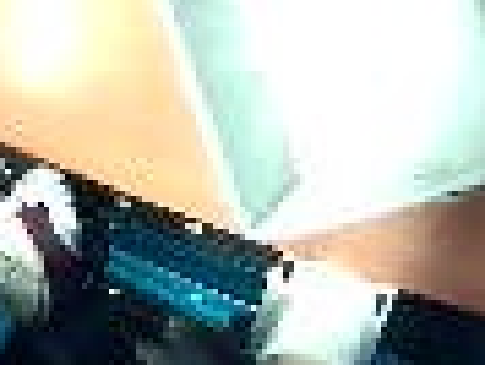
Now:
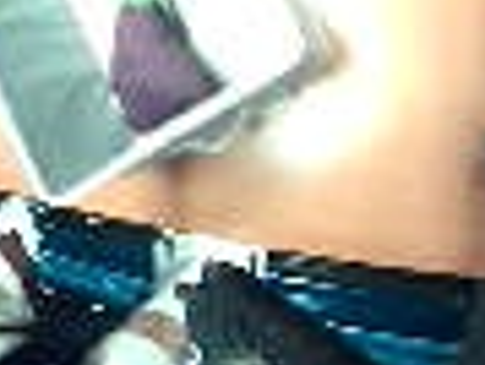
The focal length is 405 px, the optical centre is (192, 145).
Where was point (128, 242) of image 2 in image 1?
[235, 259]
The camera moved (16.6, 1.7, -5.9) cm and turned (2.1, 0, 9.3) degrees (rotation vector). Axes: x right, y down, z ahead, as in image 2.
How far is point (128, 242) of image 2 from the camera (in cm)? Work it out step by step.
Match in image 1: (235, 259)
Lens distortion: small
Without the rotation = (235, 259) rotated by (-2.1, 0, -9.3) degrees = (255, 267)
Shift in x = 255 - 128 = 127 px
Pixels from centre = 255 - 192 = 63 px
Depth = (focal length * move right - pixels from centre * move ahead) / shift = (405 * 16.6 - 63 * (-5.9)) / 127 = (6723 - (-371.7)) / 127 = 7094.7 / 127 = 55.9 cm
